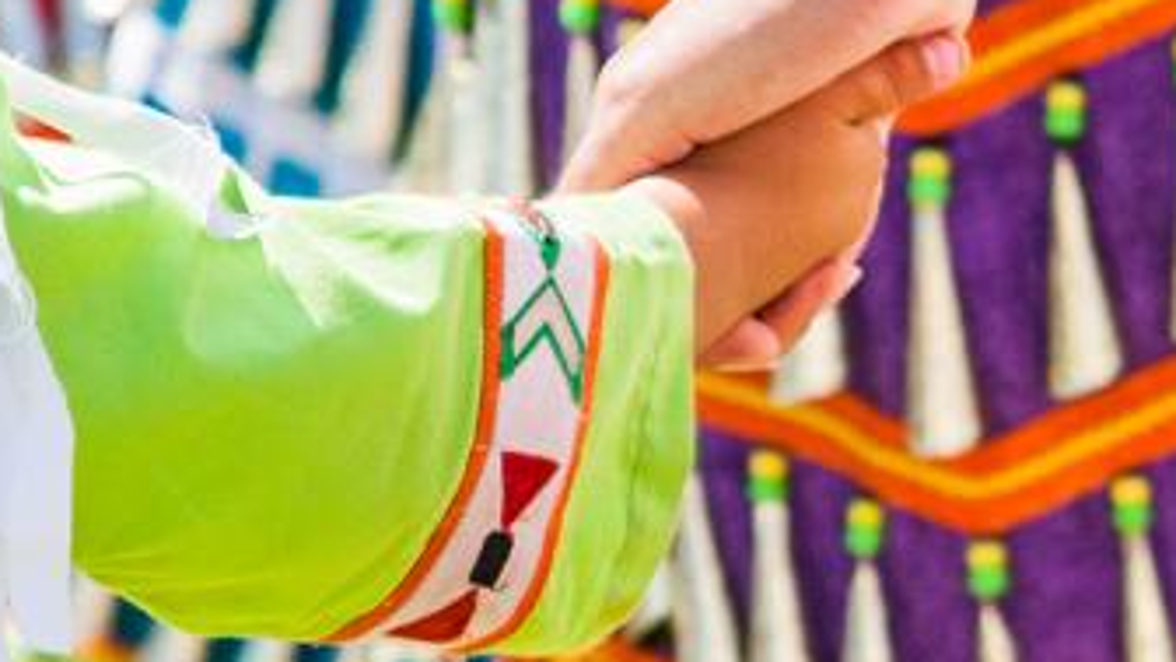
is the green sleeve @ (334, 380) thinner than 0.06 m across
Answer:
Nope.
